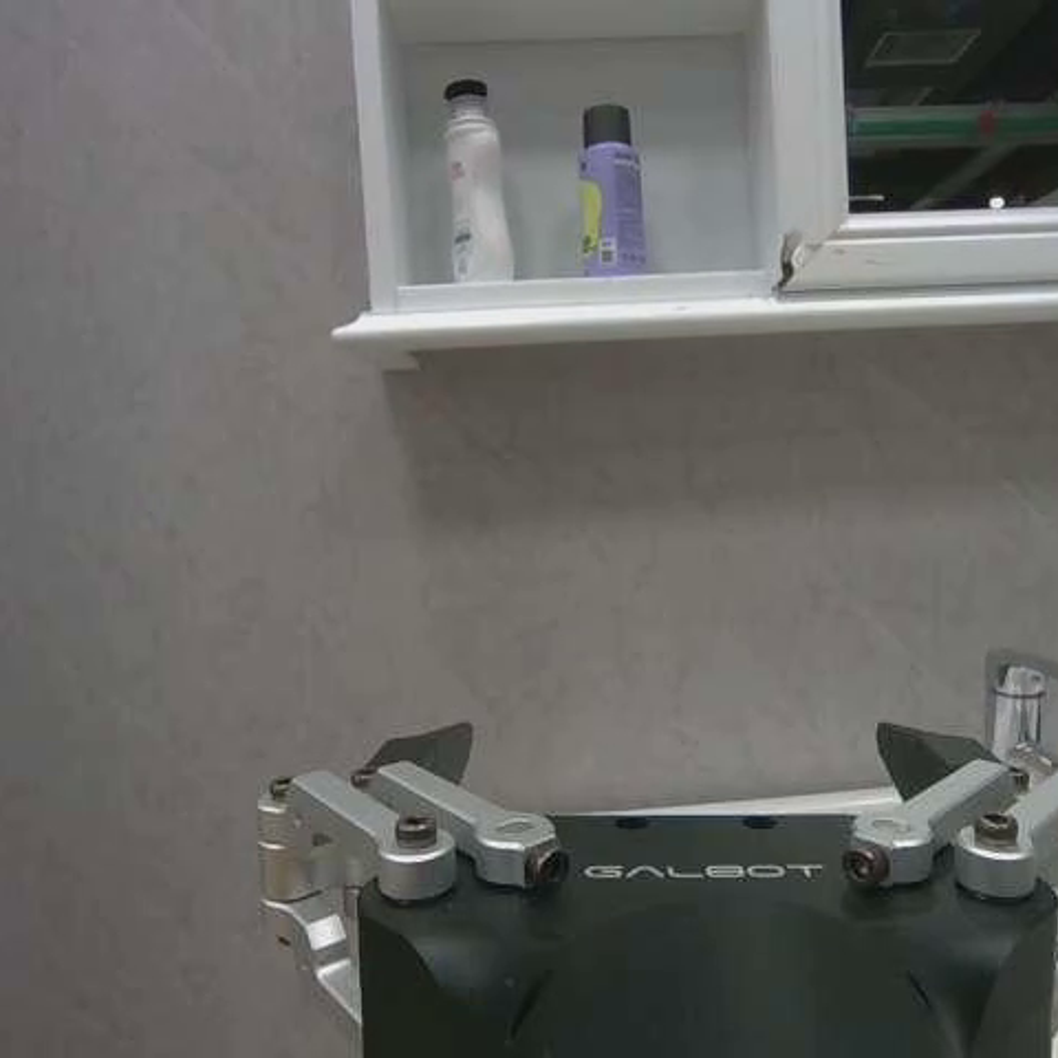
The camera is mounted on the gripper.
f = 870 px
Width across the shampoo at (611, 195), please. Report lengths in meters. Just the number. 0.042
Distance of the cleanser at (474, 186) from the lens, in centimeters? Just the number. 60.9
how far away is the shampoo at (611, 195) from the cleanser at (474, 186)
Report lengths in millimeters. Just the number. 98
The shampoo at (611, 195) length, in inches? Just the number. 4.7
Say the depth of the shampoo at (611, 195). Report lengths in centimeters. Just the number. 59.7
